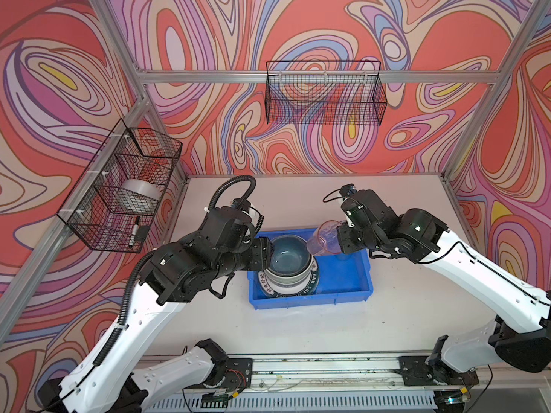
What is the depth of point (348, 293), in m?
0.798
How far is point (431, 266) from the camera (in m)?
0.463
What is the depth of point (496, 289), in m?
0.414
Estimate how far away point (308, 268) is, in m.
0.797
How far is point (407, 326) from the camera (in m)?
0.829
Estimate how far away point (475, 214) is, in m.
1.100
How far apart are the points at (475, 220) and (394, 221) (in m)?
0.781
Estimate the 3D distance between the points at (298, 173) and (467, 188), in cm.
72.4
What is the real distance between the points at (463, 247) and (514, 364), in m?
0.227
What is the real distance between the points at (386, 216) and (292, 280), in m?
0.399
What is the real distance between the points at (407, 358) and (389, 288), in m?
0.206
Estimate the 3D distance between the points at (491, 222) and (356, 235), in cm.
70.0
